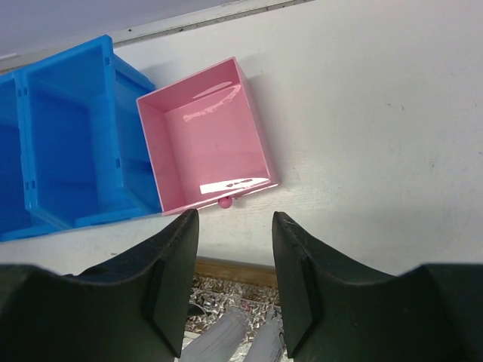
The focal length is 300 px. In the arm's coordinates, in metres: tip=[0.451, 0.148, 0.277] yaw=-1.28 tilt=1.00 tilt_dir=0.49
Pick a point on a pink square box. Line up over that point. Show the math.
Pink square box: at (210, 156)
Where the gripper would land: (295, 212)
Gap right in the image ≈ -0.123 m
Gap up in the image ≈ 0.082 m
Image right, in the arm's axes = (cos(yaw), sin(yaw)) = (cos(-1.28), sin(-1.28)) = (0.287, -0.958)
Image up, in the arm's axes = (-sin(yaw), cos(yaw)) = (0.958, 0.287)
Move = gap right · image right + gap up · image up = -0.123 · (0.287, -0.958) + 0.082 · (0.958, 0.287) = (0.043, 0.141) m
Goal = tip + move = (0.451, 0.148) + (0.043, 0.141) = (0.494, 0.289) m
Distance to move = √(0.043² + 0.141²) = 0.147 m
Lined up to begin with (within 0.02 m)? 0.147 ≥ 0.02, so no
